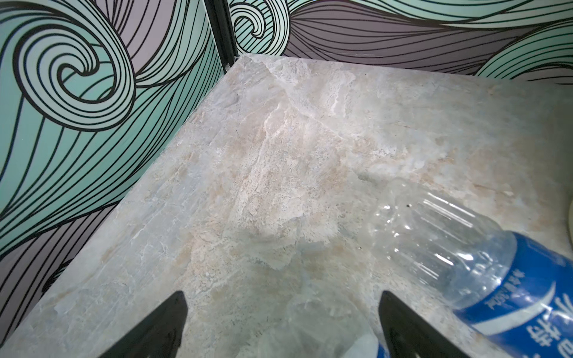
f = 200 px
What is the vector from the point where the gripper's fingertips close together to the blue label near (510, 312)? Camera axes: x forward, y left, z up. Unit: mm.
=> [11, -121, -12]
What translation, in mm, carries the fingertip point onto the blue-capped bottle? Express it along the camera axes: x forward, y left, z up.
=> [15, -121, 2]
